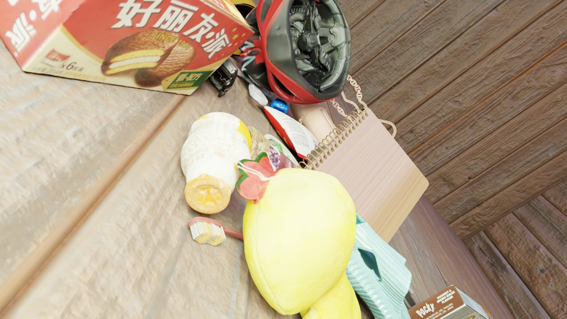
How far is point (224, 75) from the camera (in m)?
0.543
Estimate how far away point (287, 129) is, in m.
0.713
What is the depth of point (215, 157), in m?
0.333
